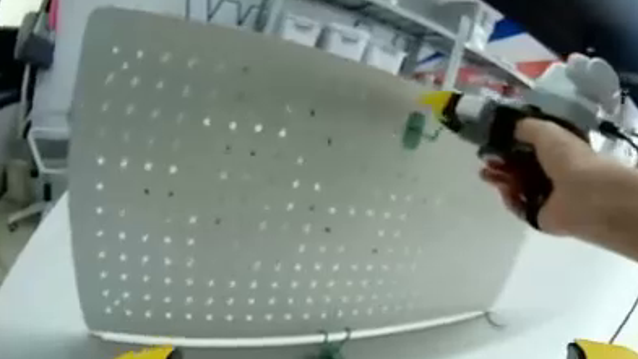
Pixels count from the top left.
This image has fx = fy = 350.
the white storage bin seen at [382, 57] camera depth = 232.4 cm
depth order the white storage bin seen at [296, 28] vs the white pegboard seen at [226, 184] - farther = the white storage bin
